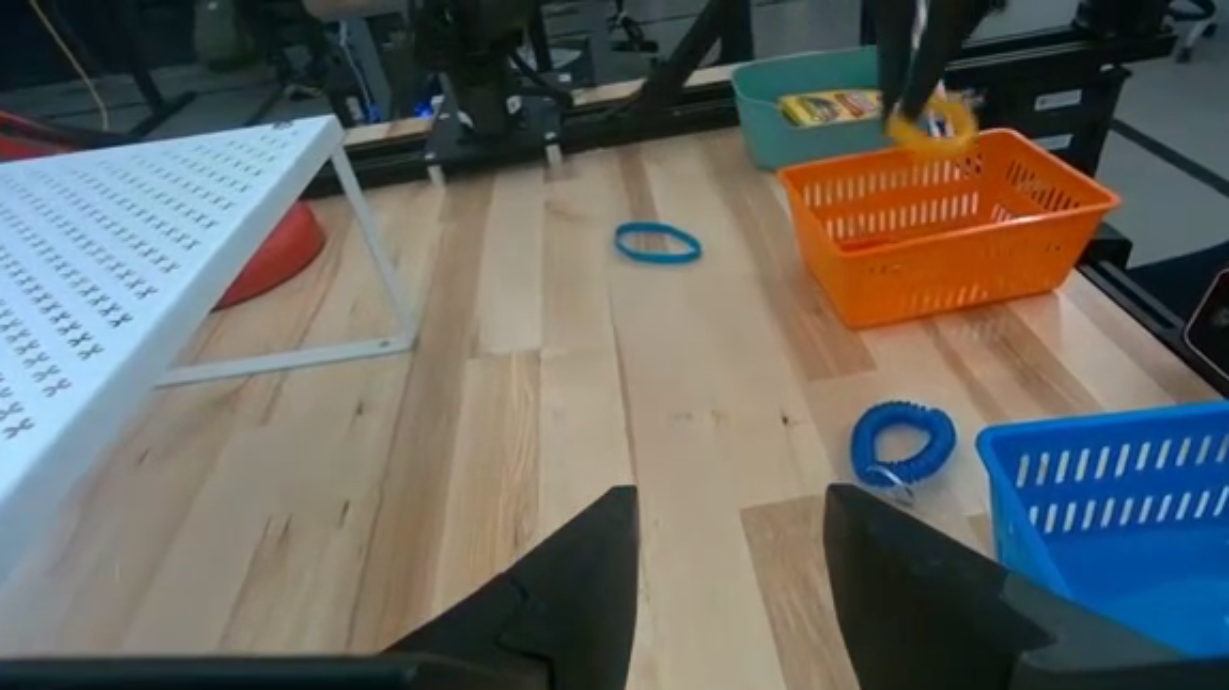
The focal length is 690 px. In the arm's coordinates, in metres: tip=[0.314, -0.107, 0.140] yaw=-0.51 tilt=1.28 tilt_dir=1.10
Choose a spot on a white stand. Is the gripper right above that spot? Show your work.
White stand: pixel (135, 255)
Going straight down, the gripper lands: below the image
Gap right in the image ≈ -0.203 m
Gap up in the image ≈ 0.145 m
Image right, in the arm's axes = (cos(yaw), sin(yaw)) = (cos(-0.51), sin(-0.51)) = (0.873, -0.488)
Image up, in the arm's axes = (-sin(yaw), cos(yaw)) = (0.488, 0.873)
Move = gap right × image right + gap up × image up = -0.203 × (0.873, -0.488) + 0.145 × (0.488, 0.873) = (-0.106, 0.226) m
Goal = tip + move = (0.314, -0.107) + (-0.106, 0.226) = (0.208, 0.119) m
Distance to move = √((-0.106)² + 0.226²) = 0.250 m
Lined up (within 0.02 m)? 0.250 ≥ 0.02, so no
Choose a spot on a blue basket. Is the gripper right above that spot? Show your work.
Blue basket: pixel (1185, 513)
Going straight down, the gripper lands: below the image
Gap right in the image ≈ 0.165 m
Gap up in the image ≈ 0.100 m
Image right, in the arm's axes = (cos(yaw), sin(yaw)) = (cos(-0.51), sin(-0.51)) = (0.873, -0.488)
Image up, in the arm's axes = (-sin(yaw), cos(yaw)) = (0.488, 0.873)
Move = gap right × image right + gap up × image up = 0.165 × (0.873, -0.488) + 0.100 × (0.488, 0.873) = (0.193, 0.007) m
Goal = tip + move = (0.314, -0.107) + (0.193, 0.007) = (0.507, -0.100) m
Distance to move = √(0.193² + 0.007²) = 0.193 m
Lined up (within 0.02 m)? 0.193 ≥ 0.02, so no
